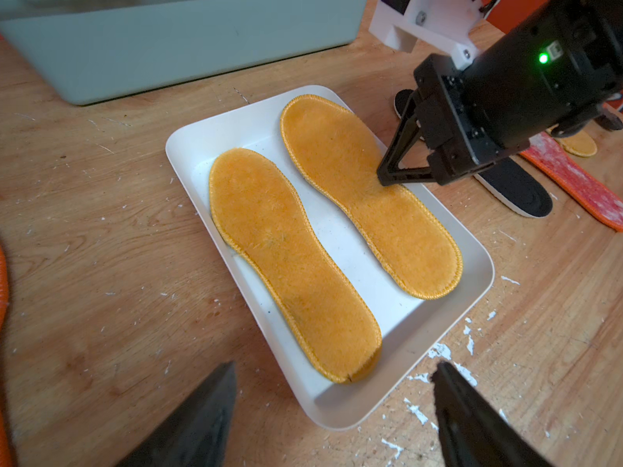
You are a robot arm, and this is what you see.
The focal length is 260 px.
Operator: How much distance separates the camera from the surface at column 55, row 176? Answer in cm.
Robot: 26.5 cm.
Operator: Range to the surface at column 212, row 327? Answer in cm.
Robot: 21.4 cm.
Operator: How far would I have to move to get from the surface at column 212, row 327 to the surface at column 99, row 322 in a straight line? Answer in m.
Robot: 0.081 m.
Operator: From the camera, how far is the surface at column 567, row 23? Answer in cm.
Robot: 11.5 cm.
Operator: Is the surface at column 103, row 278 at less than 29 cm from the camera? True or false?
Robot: True.
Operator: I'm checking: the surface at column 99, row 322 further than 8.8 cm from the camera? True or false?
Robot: True.
